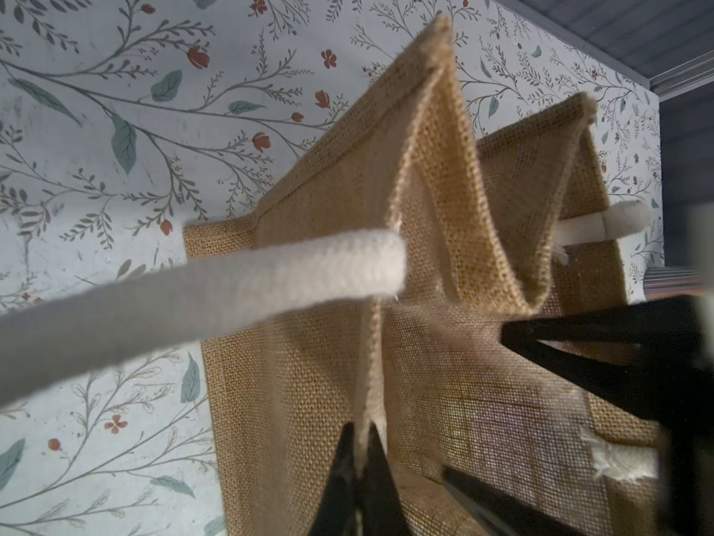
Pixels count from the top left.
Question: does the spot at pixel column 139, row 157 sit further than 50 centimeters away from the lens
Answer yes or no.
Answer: No

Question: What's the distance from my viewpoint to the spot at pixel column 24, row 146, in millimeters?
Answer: 196 millimeters

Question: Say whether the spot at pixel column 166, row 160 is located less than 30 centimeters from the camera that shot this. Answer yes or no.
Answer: Yes

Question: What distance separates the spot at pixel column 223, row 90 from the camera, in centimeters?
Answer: 25.0 centimeters

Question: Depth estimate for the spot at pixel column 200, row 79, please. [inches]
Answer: 9.6 inches

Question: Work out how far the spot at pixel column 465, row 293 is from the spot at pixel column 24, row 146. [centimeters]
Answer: 28.6 centimeters

